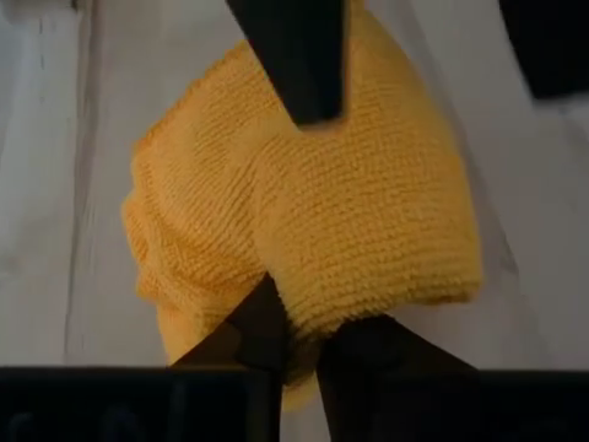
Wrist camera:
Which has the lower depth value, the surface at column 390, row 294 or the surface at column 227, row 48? the surface at column 390, row 294
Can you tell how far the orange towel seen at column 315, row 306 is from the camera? 8.1 cm
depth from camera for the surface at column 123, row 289 16.7 cm
